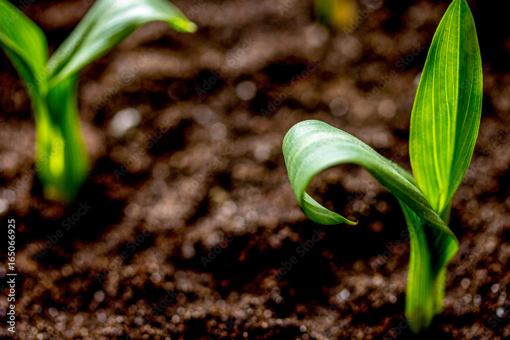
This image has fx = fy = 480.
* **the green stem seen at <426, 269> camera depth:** 9 cm
